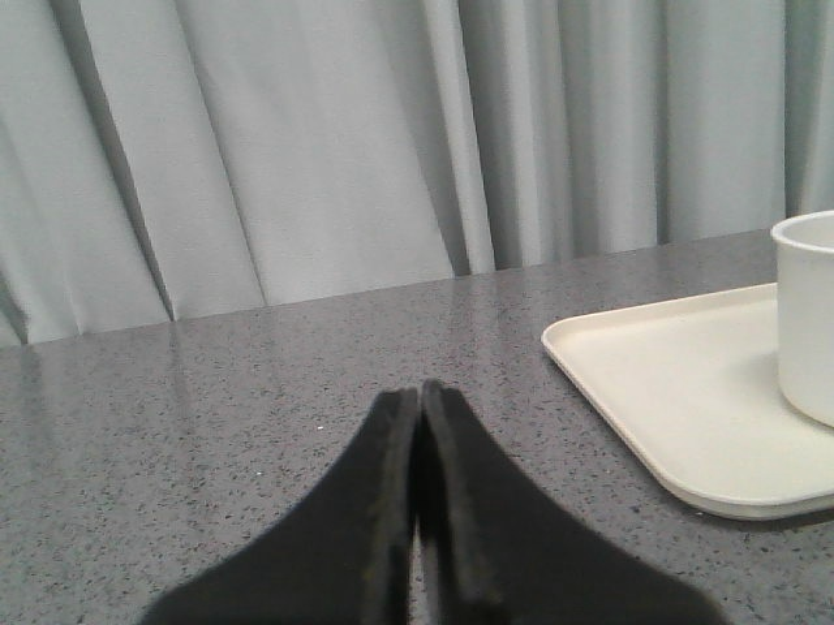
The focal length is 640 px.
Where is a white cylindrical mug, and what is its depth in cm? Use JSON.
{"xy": [812, 337], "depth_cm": 28.6}
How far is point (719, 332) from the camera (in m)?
0.415
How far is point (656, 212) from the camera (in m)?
0.674
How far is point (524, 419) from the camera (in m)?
0.347
